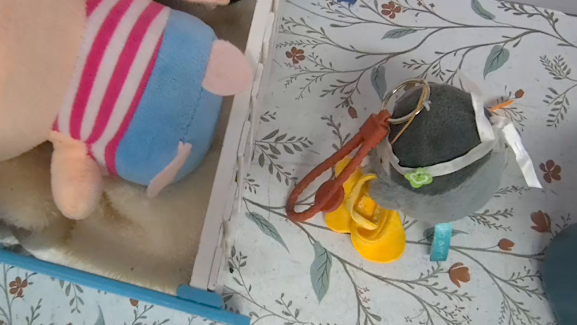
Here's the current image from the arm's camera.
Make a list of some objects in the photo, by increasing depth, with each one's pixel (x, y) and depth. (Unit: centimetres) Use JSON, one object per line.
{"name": "gray fabric pouch", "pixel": [446, 130], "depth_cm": 21.4}
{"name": "brown leather strap keychain", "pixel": [330, 196], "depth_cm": 25.4}
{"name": "yellow rubber toy", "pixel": [378, 233], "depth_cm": 26.3}

